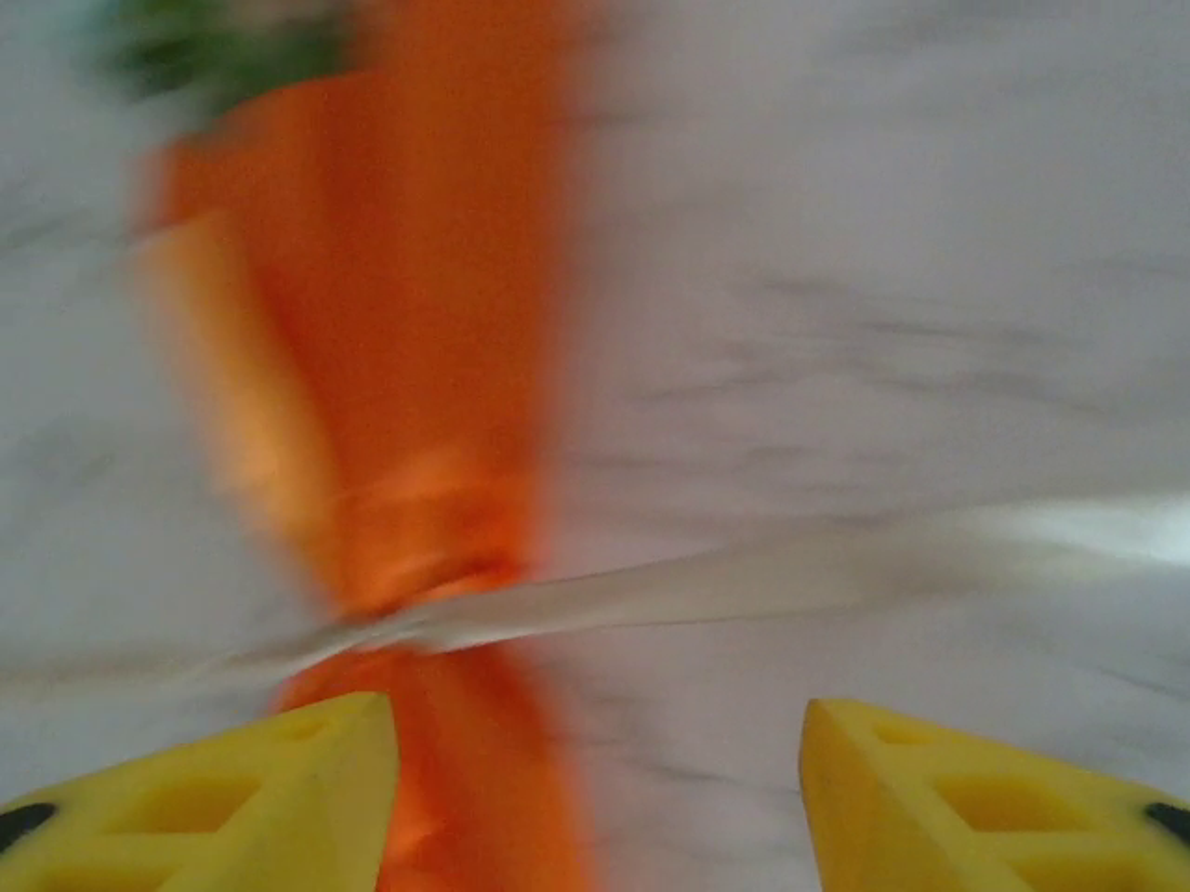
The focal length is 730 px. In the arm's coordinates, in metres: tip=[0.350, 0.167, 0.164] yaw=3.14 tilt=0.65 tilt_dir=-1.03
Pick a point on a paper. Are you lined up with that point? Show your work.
Paper: pixel (419, 316)
Spot straight below the gripper: (780, 616)
Error right in the picture ≈ -0.110 m
Error up in the picture ≈ 0.100 m
Picture right, in the arm's axes = (cos(yaw), sin(yaw)) = (cos(3.14), sin(3.14)) = (-1.000, 0.002)
Picture up, in the arm's axes = (-sin(yaw), cos(yaw)) = (-0.002, -1.000)
Move = error right × picture right + error up × picture up = -0.110 × (-1.000, 0.002) + 0.100 × (-0.002, -1.000) = (0.110, -0.100) m
New position = tip + move = (0.350, 0.167) + (0.110, -0.100) = (0.460, 0.067) m
Length of the move = √(0.110² + (-0.100)²) = 0.149 m
Lined up (within 0.02 m)? 0.149 ≥ 0.02, so no
